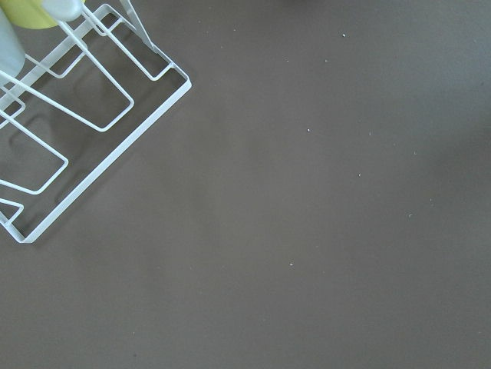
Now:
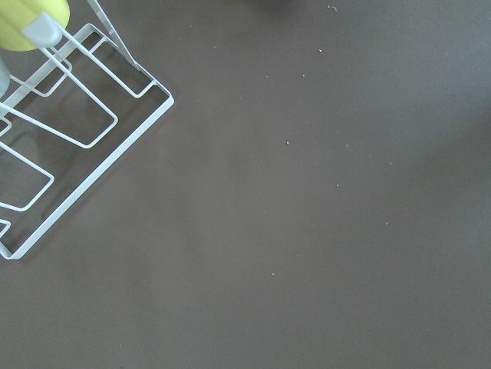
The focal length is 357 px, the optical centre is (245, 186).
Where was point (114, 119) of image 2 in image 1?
[130, 102]
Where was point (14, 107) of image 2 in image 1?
[30, 86]
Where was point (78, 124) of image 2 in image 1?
[93, 106]
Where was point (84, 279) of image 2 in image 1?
[97, 265]
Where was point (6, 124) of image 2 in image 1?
[20, 106]
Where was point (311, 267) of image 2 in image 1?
[331, 259]
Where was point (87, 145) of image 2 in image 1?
[102, 128]
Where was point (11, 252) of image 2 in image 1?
[23, 236]
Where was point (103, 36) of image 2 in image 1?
[120, 17]
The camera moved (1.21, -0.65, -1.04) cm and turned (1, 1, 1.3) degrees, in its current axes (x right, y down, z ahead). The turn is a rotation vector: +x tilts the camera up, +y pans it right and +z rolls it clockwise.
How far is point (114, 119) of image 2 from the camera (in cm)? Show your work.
Same point in image 1: (130, 102)
Lens distortion: small
With the camera's turn undone = (130, 102) rotated by (-1, -1, -1.3) degrees = (122, 111)
Parallax in x = 122 − 114 = 8 px, too small to triangulate
Depth by eye ≈ 36.8 cm
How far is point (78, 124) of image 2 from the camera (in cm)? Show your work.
Same point in image 1: (93, 106)
Lens distortion: small
With the camera's turn undone = (93, 106) rotated by (-1, -1, -1.3) degrees = (84, 115)
Parallax in y = 115 − 124 = -9 px, too small to triangulate
Depth by eye ≈ 37.6 cm
